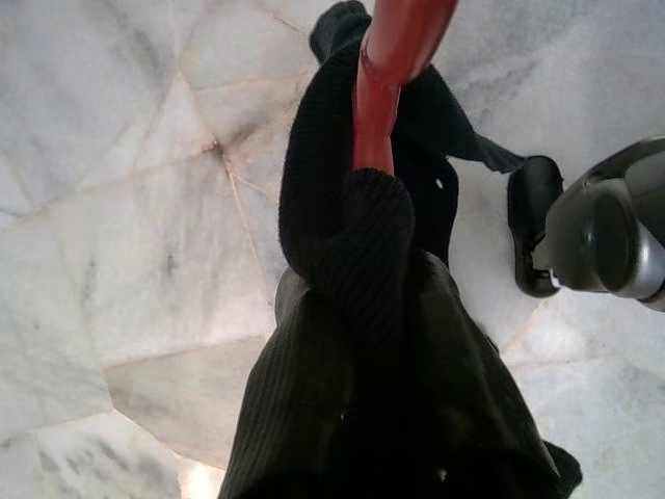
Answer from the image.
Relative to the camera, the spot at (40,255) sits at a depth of 77.5 cm.
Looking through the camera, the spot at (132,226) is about 72.3 cm away.
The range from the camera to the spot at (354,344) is 6.3 cm.
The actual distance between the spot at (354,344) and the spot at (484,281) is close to 62.1 cm.
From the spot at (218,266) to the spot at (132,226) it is 17.1 cm.
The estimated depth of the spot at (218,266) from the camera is 69.9 cm.
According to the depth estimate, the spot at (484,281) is 64.1 cm from the camera.
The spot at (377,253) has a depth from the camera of 6.7 cm.
